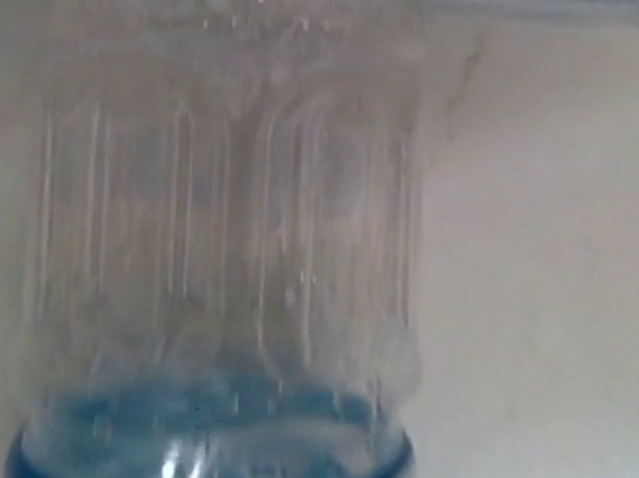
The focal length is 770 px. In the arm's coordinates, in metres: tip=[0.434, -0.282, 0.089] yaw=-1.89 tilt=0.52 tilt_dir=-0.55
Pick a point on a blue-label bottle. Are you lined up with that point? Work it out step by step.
Blue-label bottle: pixel (213, 262)
Spot straight below the gripper: (296, 383)
Error right in the image ≈ -0.012 m
Error up in the image ≈ 0.014 m
Image right, in the arm's axes = (cos(yaw), sin(yaw)) = (cos(-1.89), sin(-1.89)) = (-0.314, -0.949)
Image up, in the arm's axes = (-sin(yaw), cos(yaw)) = (0.949, -0.314)
Move = error right × image right + error up × image up = -0.012 × (-0.314, -0.949) + 0.014 × (0.949, -0.314) = (0.017, 0.007) m
Goal = tip + move = (0.434, -0.282) + (0.017, 0.007) = (0.451, -0.275) m
Length of the move = √(0.017² + 0.007²) = 0.018 m
Lined up (within 0.02 m)? 0.018 < 0.02, so yes
